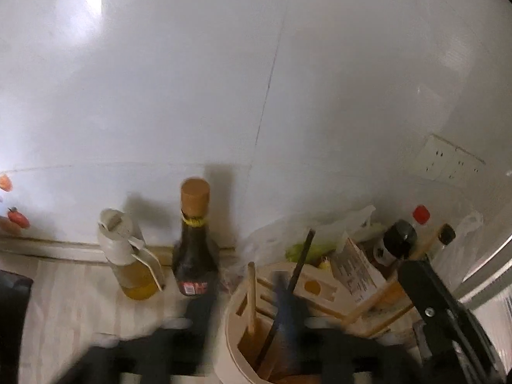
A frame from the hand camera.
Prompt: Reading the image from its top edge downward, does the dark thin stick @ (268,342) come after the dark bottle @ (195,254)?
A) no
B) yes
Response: B)

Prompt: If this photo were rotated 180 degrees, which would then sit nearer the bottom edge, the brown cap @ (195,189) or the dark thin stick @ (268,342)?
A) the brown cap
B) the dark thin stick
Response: A)

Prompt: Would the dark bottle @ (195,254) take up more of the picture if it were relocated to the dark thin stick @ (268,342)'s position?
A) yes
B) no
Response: A)

